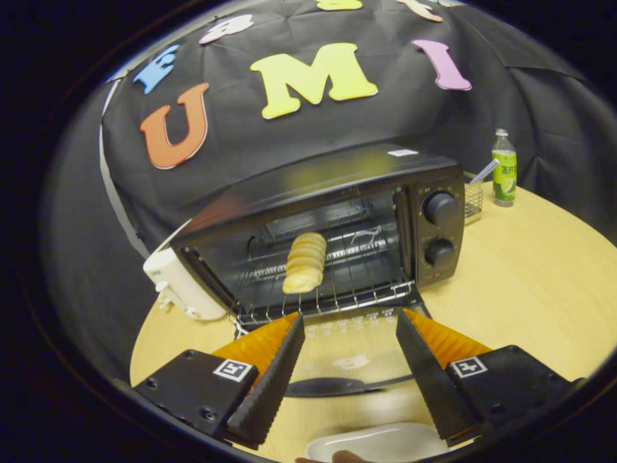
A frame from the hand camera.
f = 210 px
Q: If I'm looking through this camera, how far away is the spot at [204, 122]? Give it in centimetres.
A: 52
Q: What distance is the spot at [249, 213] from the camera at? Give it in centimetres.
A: 18
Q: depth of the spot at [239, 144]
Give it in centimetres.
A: 55
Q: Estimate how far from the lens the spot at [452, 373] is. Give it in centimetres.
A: 5
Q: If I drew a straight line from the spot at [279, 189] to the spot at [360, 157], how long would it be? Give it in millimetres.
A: 127
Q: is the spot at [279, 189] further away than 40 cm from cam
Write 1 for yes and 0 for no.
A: 0
